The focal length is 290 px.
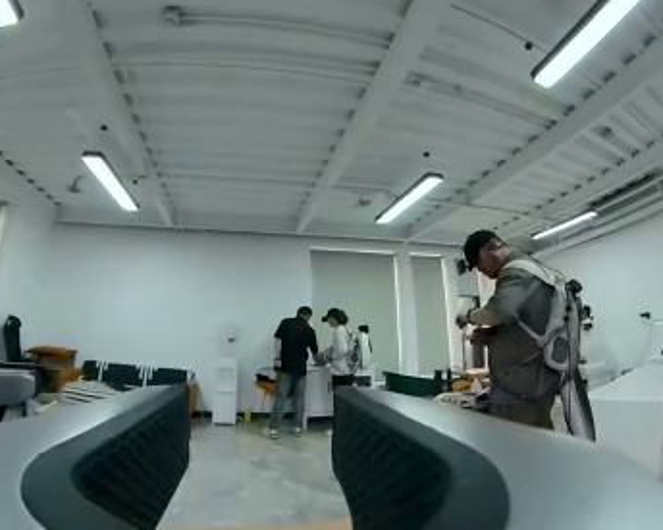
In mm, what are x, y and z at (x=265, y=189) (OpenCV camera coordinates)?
(-779, -903, 3343)

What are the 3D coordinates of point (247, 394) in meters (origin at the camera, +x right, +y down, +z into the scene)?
(-1.039, 1.718, 3.565)

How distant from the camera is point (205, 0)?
111.3cm

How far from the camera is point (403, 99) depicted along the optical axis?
82.44 inches

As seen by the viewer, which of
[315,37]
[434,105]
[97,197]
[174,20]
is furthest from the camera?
[97,197]

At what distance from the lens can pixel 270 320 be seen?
392.4cm

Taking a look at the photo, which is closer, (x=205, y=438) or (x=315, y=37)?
(x=315, y=37)

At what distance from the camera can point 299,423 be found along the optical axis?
10.527 feet

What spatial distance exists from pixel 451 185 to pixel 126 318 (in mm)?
4566

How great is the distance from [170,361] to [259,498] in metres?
2.32

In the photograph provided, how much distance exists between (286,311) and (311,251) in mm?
1037

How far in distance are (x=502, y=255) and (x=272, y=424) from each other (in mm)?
2811

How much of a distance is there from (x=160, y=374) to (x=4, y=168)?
3.25 m

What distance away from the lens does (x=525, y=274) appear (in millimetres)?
1283

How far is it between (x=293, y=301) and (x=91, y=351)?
114.89 inches

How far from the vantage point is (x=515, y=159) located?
2.88 meters

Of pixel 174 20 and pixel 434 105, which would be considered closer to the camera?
pixel 174 20

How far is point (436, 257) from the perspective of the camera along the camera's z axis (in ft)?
17.59

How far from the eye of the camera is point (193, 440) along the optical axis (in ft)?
8.44

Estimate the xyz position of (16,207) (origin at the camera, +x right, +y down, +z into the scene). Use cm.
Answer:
(-377.5, -66.1, 219.8)

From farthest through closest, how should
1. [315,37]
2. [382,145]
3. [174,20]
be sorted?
[382,145] → [315,37] → [174,20]

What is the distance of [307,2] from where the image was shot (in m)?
1.25

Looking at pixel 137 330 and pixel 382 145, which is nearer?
pixel 382 145
